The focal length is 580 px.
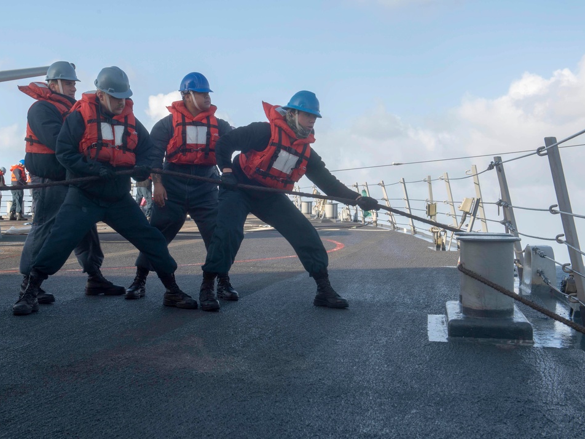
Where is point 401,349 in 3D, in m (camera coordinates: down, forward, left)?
(0.68, 3.02, -0.57)

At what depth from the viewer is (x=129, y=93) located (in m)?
4.17

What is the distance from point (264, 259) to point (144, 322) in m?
4.38

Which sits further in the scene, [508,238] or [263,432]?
[508,238]

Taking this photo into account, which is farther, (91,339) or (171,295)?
(171,295)

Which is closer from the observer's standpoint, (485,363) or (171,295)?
(485,363)

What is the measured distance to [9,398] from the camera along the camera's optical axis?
2.27 metres

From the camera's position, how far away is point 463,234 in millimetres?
3802

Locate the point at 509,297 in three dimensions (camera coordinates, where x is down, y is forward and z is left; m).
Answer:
(0.45, 3.34, -1.26)

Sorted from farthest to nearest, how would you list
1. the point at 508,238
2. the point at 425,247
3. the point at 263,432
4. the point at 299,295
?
1. the point at 425,247
2. the point at 299,295
3. the point at 508,238
4. the point at 263,432

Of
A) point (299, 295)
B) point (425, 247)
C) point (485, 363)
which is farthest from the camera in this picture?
point (425, 247)

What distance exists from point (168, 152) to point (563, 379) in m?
3.33

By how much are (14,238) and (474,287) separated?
1109 centimetres

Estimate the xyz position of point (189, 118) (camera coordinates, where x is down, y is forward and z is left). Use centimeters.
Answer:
(-82, 467, 84)

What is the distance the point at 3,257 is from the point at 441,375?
7.44m

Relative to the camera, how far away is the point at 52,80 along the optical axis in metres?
4.66

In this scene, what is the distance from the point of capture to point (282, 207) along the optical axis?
4621mm

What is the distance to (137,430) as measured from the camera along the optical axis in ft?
6.43

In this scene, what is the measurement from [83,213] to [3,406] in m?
2.15

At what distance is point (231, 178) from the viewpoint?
14.3ft

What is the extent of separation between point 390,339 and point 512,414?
46.2 inches

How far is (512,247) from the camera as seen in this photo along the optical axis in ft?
11.2

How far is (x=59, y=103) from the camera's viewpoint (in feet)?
15.0
